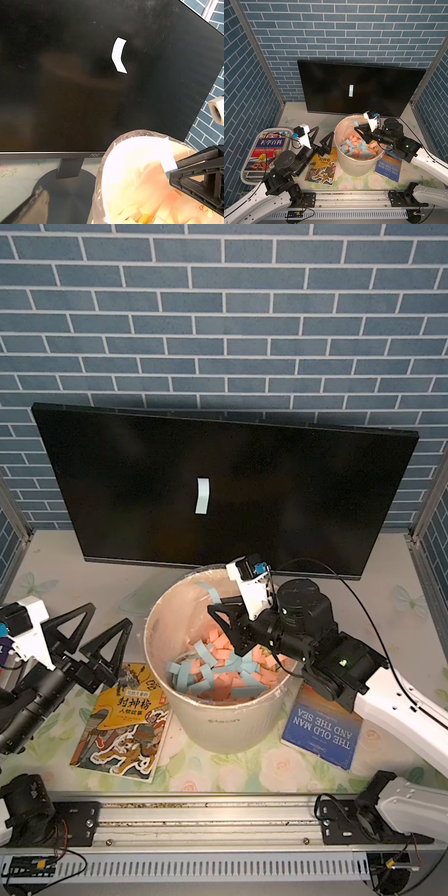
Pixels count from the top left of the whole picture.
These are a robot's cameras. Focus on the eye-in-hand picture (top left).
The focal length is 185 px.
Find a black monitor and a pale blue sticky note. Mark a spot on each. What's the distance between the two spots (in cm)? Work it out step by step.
Black monitor: at (6, 38), depth ≈ 25.2 cm
Pale blue sticky note: at (119, 56), depth ≈ 35.0 cm
Offset across the image ≈ 14.3 cm
Depth offset = 35.0 - 25.2 = 9.8 cm
Total distance = √(offset across the image² + depth offset²) = √(14.3² + 9.8²) = 17.3 cm
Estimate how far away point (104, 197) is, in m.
0.181
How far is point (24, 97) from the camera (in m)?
0.295
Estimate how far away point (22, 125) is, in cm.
31.1
